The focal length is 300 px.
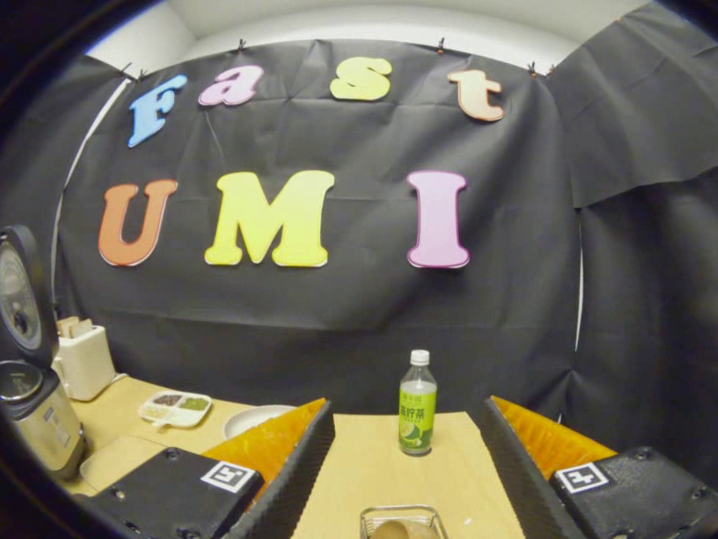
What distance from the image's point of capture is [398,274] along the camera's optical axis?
731 millimetres

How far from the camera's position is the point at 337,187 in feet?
2.533

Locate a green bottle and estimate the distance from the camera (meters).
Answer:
(416, 403), 0.394 meters

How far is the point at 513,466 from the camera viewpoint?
0.074m

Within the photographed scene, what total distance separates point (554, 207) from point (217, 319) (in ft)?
3.355

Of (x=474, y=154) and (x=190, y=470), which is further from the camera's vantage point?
(x=474, y=154)

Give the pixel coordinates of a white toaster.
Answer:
(84, 358)

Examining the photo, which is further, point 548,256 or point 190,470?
point 548,256

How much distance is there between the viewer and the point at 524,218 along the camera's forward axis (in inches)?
29.00

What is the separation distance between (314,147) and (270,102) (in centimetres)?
26.4

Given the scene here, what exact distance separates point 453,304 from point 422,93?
2.526ft

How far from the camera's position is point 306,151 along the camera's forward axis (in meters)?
0.772

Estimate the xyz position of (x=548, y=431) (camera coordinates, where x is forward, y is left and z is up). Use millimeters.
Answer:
(83, -74, -74)

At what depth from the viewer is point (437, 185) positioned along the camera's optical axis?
0.750m

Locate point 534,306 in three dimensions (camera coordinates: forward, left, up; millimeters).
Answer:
(701, -479, -109)

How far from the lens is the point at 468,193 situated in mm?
744

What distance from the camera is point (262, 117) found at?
29.88 inches

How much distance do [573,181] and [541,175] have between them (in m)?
0.116

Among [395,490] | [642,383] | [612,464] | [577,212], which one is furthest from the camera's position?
[577,212]
